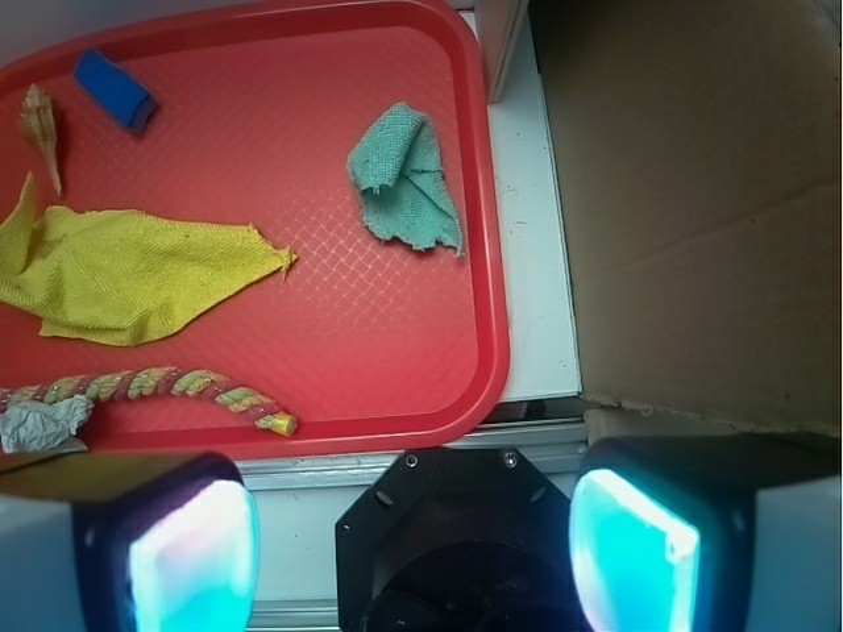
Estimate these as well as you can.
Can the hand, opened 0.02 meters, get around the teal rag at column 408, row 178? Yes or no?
no

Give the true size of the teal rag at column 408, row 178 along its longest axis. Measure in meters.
Maybe 0.084 meters.

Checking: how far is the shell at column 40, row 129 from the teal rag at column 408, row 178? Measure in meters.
Somewhere around 0.255 meters.

